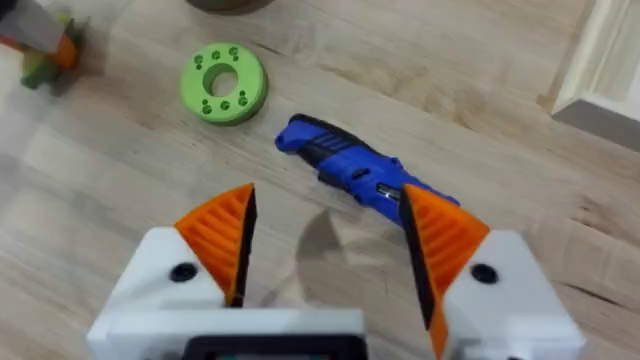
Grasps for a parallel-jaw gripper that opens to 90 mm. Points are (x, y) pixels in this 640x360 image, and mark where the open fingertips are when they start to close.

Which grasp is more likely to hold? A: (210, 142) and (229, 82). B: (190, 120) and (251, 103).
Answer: A

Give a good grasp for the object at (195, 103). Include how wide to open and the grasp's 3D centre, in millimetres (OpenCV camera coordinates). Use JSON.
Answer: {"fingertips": [[228, 85], [237, 43]], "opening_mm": 49, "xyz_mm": [-100, -121, 400]}

